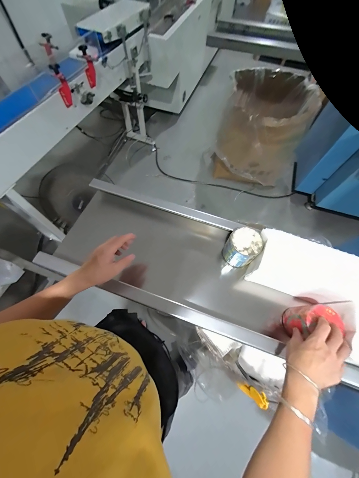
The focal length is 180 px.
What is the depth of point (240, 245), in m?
0.48
